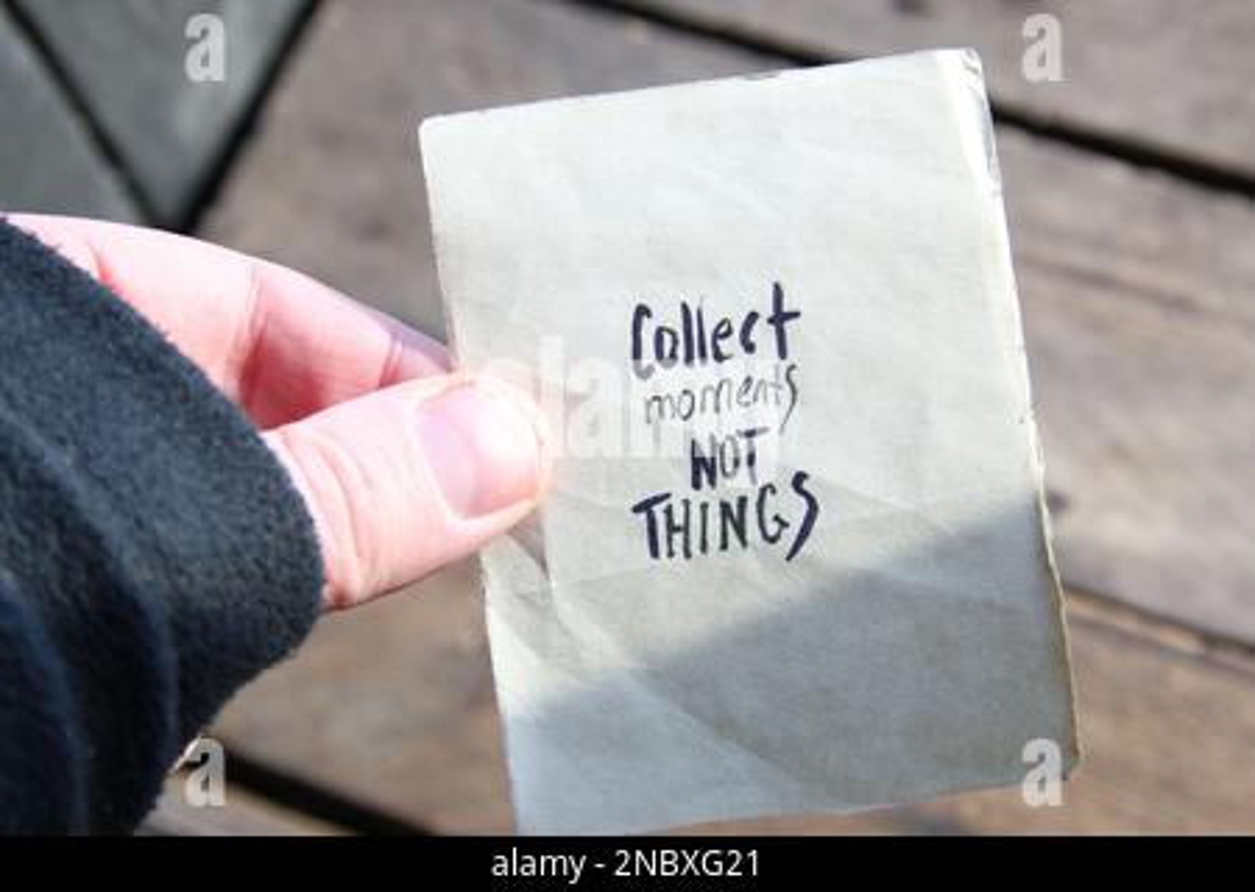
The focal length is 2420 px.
[INFO] farther item, the beige paper card vs the spot at column 85, row 29: the spot at column 85, row 29
[INFO] range the beige paper card @ column 757, row 447 to the spot at column 104, row 12: 22.7 cm
[INFO] the spot at column 104, row 12 depth: 51.2 cm
